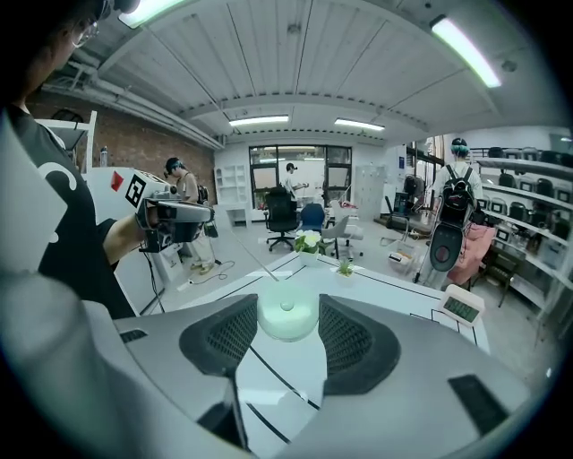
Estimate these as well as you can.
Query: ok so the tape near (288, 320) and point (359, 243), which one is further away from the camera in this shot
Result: point (359, 243)
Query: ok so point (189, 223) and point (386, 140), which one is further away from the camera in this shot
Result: point (386, 140)
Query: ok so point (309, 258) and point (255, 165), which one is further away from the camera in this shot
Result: point (255, 165)
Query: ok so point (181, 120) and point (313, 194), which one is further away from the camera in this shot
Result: point (313, 194)
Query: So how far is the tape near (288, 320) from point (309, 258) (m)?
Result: 0.44 meters
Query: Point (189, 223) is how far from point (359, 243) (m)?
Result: 2.85 meters
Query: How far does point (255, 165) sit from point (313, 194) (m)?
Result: 2.11 meters
